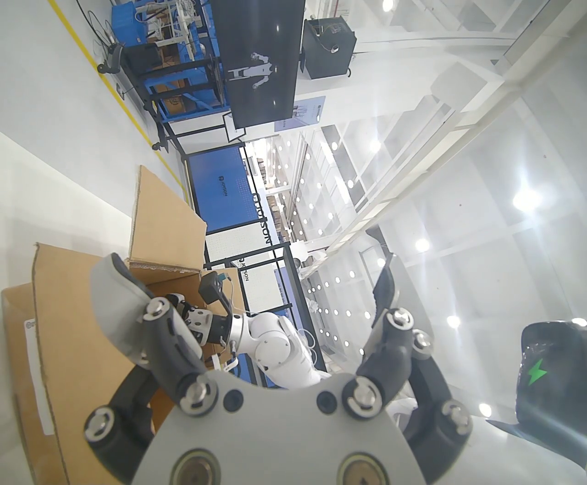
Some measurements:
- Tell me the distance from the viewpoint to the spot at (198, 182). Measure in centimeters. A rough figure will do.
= 346
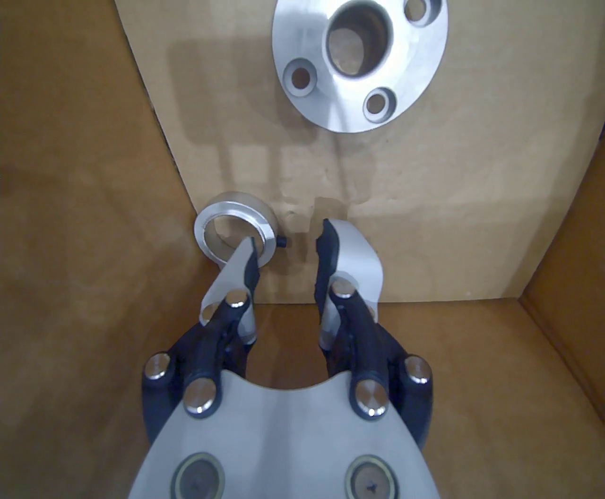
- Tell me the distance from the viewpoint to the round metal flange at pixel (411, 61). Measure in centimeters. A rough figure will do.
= 7
